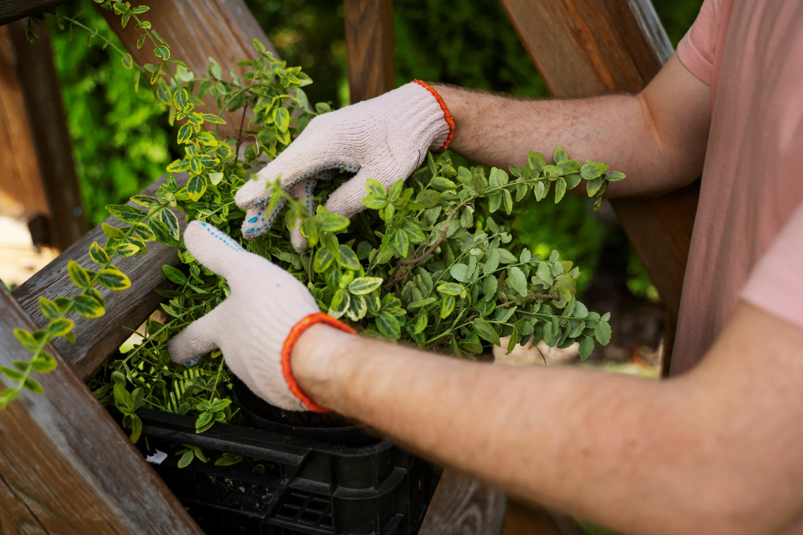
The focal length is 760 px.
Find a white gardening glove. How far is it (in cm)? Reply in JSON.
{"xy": [352, 149], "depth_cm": 67.3}
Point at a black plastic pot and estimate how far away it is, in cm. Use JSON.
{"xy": [299, 421], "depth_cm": 62.6}
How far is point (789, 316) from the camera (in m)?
0.426
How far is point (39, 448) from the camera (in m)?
0.530
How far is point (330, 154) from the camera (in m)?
0.658
